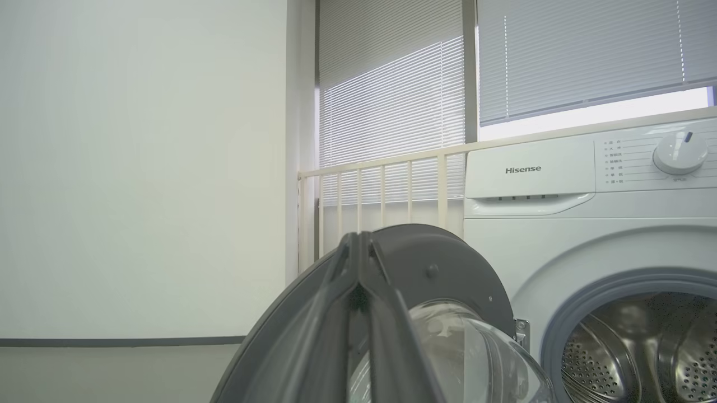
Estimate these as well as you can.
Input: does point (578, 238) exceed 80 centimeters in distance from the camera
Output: No.
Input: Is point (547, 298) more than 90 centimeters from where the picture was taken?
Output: No.
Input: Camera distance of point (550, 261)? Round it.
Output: 40 centimeters.
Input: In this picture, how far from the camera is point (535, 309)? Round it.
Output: 42 centimeters.
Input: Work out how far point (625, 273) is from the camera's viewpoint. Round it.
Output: 35 centimeters.
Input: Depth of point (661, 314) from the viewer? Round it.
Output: 34 centimeters.
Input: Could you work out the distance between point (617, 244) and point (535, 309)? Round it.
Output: 15 centimeters.
